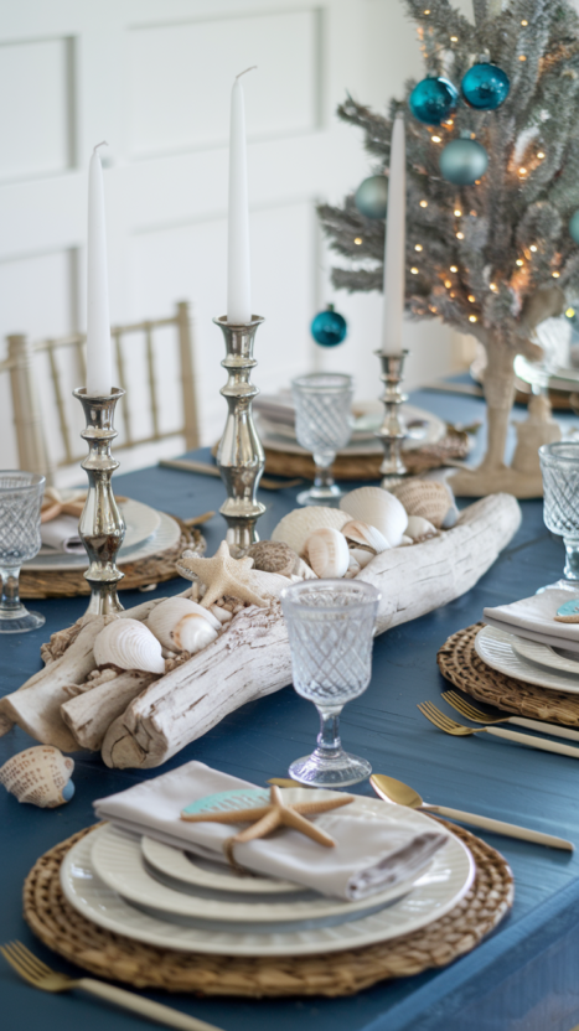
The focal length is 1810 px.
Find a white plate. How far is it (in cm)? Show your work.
Position in the image: (295, 943)
Edges: (83, 913), (466, 891)
Size in the image = sqrt((466 - 83)^2 + (913 - 891)^2) = 384 px
Actual size: about 27.1 cm
Depth = focal length * actual size / size in the image = 1810 * 27.1 / 384 = 127.7 cm
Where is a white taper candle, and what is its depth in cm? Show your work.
Position in the image: (97, 290)
Edges: (97, 146), (99, 394)
Size in the image = sqrt((99 - 97)^2 + (394 - 146)^2) = 248 px
Actual size: about 23.8 cm
Depth = focal length * actual size / size in the image = 1810 * 23.8 / 248 = 173.7 cm
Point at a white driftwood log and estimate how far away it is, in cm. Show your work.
Position in the image: (269, 643)
Edges: (102, 751), (518, 513)
Size in the image = sqrt((518 - 102)^2 + (751 - 513)^2) = 479 px
Actual size: about 44.5 cm
Depth = focal length * actual size / size in the image = 1810 * 44.5 / 479 = 168.2 cm
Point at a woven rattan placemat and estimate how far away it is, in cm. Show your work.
Position in the image: (265, 969)
Edges: (46, 943), (496, 925)
Size in the image = sqrt((496 - 46)^2 + (943 - 925)^2) = 450 px
Actual size: about 31.3 cm
Depth = focal length * actual size / size in the image = 1810 * 31.3 / 450 = 125.9 cm
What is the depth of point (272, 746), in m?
1.618
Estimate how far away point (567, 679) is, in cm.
171.6
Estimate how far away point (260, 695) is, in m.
1.712
